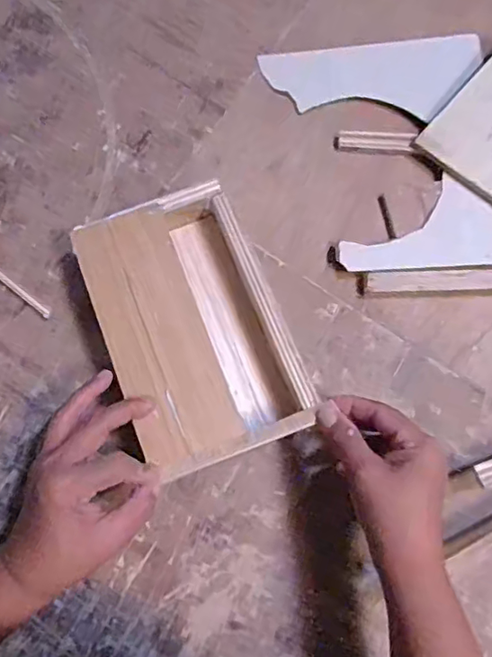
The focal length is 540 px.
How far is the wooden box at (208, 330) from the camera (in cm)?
45.3
